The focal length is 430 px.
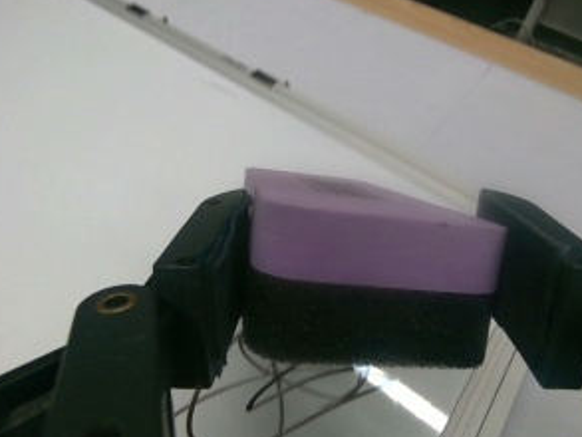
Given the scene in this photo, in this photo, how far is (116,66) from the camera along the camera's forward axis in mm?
281

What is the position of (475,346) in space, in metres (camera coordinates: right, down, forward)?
(0.038, 0.027, 0.087)

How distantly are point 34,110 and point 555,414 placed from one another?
0.29 meters

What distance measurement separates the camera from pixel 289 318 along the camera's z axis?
83 millimetres

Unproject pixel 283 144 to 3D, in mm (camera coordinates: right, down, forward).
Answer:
(-4, -42, 244)

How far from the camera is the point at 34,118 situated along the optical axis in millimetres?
246

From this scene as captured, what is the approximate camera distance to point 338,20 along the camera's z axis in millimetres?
356

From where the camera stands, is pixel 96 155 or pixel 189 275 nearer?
pixel 189 275

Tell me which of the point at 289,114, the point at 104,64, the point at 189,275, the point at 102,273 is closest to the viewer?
the point at 189,275

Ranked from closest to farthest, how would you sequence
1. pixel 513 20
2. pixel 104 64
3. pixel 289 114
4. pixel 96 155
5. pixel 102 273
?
pixel 102 273
pixel 96 155
pixel 289 114
pixel 104 64
pixel 513 20

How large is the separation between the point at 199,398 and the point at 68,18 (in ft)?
0.94

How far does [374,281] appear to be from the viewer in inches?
3.24

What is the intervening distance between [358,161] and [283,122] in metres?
0.05

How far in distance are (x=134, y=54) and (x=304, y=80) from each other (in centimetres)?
11.4

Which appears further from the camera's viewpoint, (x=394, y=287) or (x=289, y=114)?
(x=289, y=114)

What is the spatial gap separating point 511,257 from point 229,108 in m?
0.21

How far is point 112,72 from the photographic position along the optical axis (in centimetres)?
27.7

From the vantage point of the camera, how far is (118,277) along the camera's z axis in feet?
0.61

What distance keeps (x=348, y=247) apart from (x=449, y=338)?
0.03 m

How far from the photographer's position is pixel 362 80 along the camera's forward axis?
0.985 ft

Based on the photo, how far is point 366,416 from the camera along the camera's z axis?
0.501ft

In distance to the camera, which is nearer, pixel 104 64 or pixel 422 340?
pixel 422 340

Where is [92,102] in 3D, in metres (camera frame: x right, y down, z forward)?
(-0.114, -0.067, 0.258)
